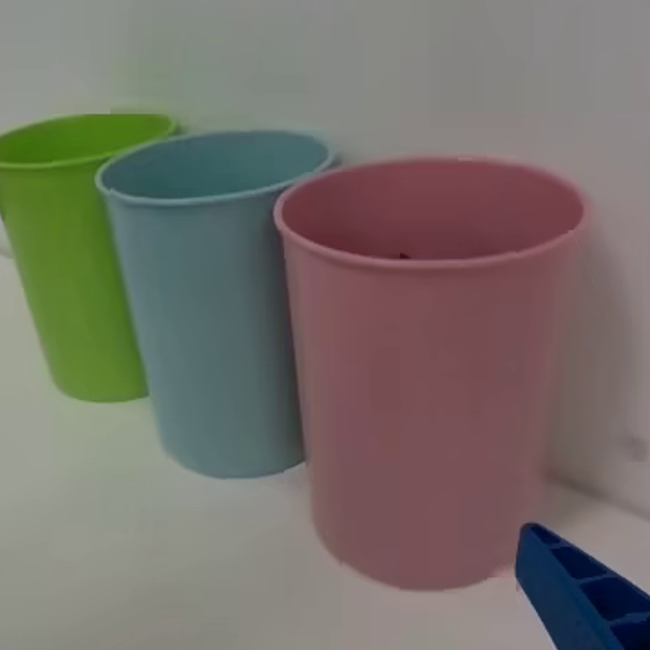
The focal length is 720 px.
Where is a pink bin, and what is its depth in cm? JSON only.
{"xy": [426, 335], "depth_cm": 33.9}
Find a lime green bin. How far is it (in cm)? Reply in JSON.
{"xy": [46, 191], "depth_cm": 53.6}
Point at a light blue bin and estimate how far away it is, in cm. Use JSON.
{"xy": [200, 247], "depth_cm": 43.6}
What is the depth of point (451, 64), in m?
0.431
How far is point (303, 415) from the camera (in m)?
0.445
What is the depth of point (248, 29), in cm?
52.4
